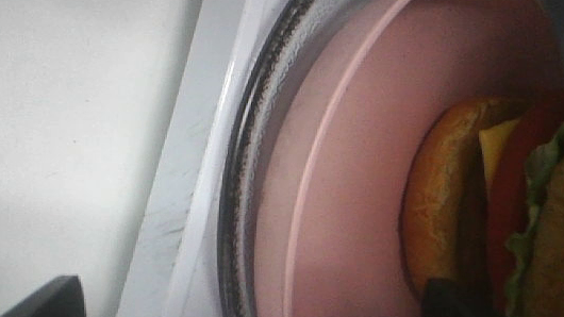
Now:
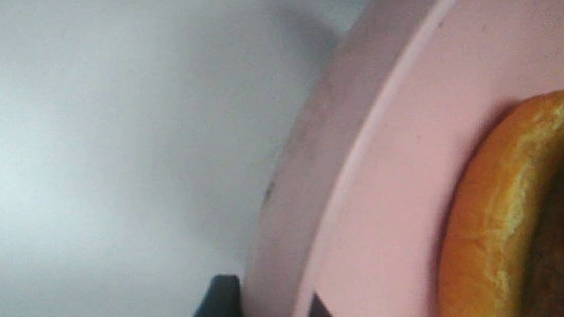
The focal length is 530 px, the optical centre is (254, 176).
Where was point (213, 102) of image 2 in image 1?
out of view
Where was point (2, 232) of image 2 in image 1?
out of view
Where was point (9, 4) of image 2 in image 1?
out of view
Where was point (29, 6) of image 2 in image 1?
out of view
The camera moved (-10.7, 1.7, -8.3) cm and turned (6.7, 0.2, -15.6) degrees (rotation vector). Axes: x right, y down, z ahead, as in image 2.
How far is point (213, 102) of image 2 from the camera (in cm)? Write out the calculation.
In image 1: out of view, so can't triangulate
Depth ≈ 23.3 cm
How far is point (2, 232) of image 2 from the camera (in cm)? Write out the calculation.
In image 1: out of view, so can't triangulate
Depth ≈ 19.3 cm
